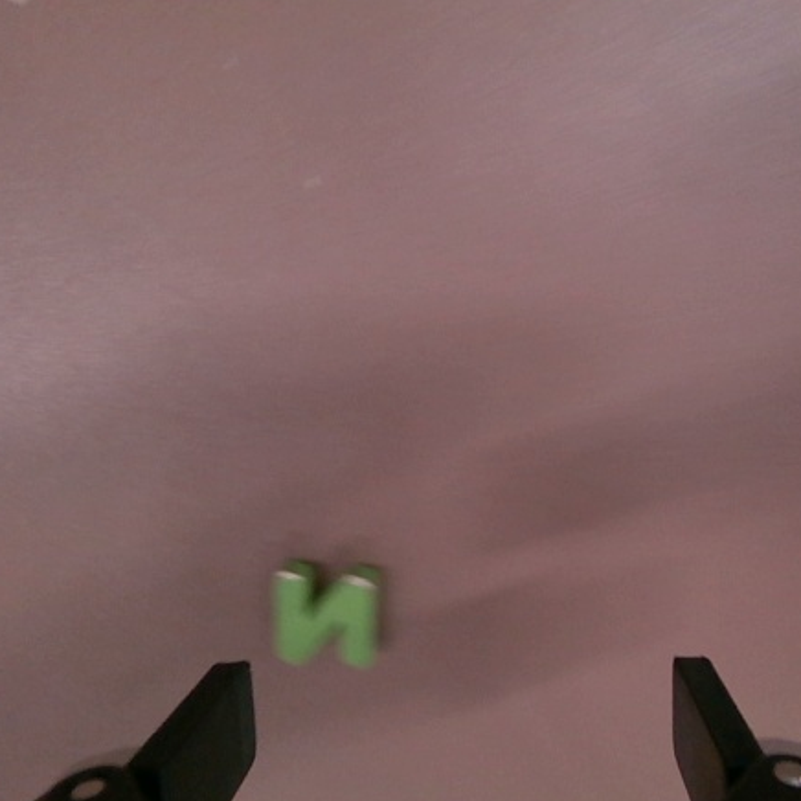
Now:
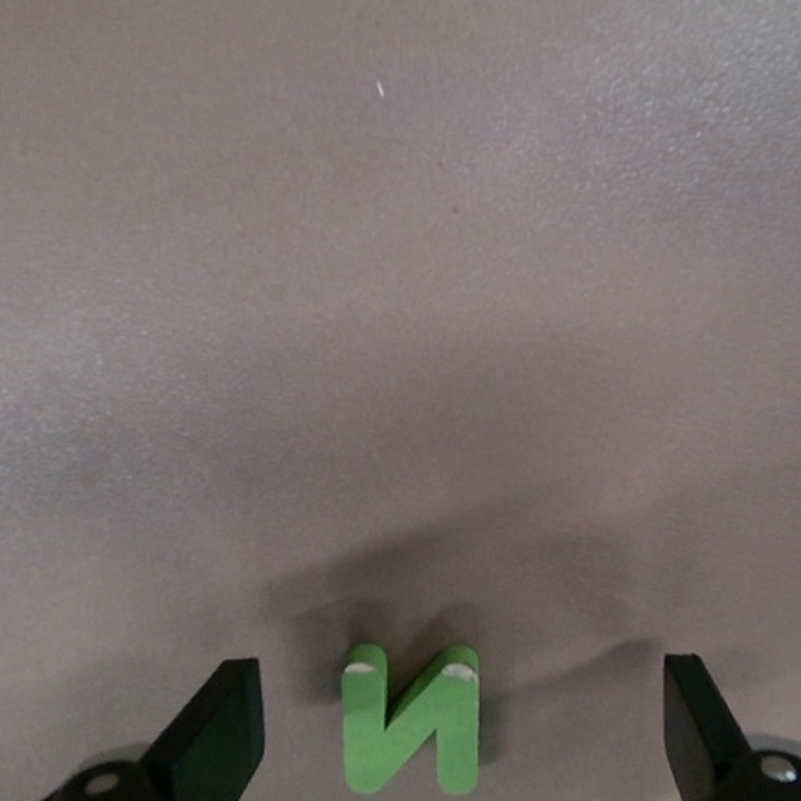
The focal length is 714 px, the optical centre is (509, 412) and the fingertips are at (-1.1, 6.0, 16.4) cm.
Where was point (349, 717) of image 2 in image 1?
[283, 608]
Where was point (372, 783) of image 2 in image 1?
[294, 656]
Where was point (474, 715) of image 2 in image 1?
[376, 616]
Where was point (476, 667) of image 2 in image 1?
[379, 582]
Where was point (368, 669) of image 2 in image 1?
[297, 577]
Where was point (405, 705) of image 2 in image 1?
[322, 604]
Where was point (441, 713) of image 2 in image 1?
[348, 610]
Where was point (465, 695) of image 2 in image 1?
[365, 598]
